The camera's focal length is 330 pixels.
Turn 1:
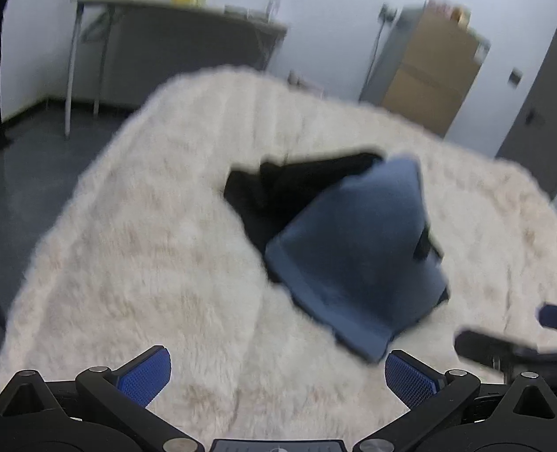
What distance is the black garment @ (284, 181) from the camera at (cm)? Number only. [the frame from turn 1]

34.5

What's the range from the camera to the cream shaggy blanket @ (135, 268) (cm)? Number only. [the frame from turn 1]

23.9

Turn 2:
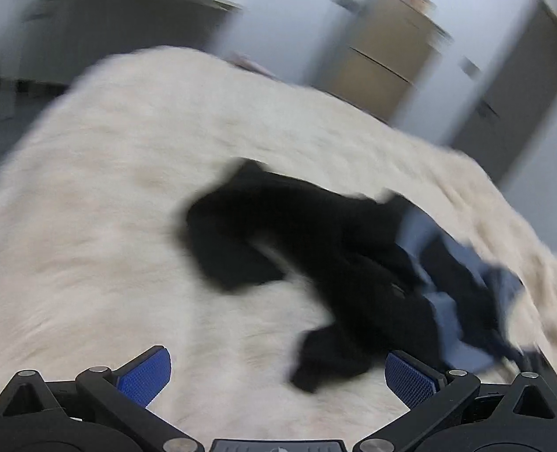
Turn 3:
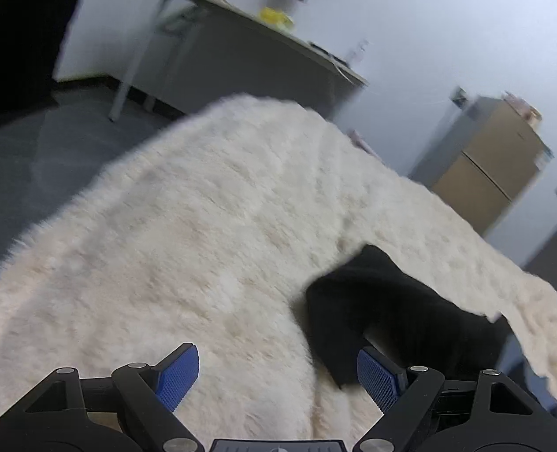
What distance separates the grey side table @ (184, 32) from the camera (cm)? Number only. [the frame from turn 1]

152.8

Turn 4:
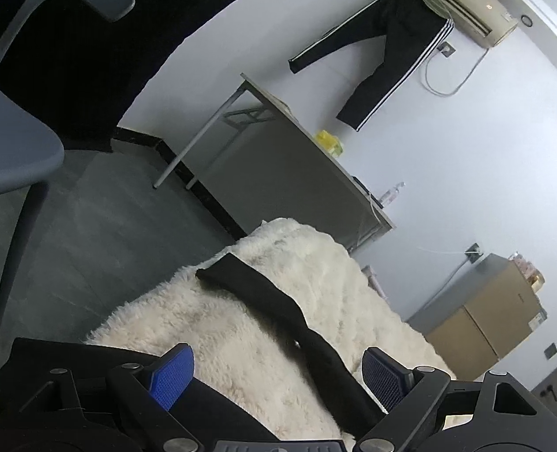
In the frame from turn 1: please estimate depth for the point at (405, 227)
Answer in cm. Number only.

26.7

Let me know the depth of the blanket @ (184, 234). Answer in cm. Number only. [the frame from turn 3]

23.0

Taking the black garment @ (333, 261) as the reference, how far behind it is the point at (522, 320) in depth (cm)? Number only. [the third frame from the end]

12.6

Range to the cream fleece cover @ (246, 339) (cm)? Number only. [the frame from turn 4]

29.6

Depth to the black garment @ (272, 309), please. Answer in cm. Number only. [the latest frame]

36.7

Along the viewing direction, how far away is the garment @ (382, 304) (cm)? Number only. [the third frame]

25.5

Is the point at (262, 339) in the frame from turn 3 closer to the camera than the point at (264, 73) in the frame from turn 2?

Yep.

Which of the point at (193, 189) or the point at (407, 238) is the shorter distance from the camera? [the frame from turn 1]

point at (407, 238)

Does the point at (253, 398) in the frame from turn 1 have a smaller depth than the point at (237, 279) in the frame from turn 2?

Yep.

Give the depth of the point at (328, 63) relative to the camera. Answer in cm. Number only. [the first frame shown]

165.8

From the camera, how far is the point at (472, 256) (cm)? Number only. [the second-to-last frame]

62.7

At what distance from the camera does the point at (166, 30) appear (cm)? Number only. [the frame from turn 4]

126.9

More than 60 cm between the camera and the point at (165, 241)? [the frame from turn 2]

Nope.

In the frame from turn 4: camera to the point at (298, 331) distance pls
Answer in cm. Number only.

36.5

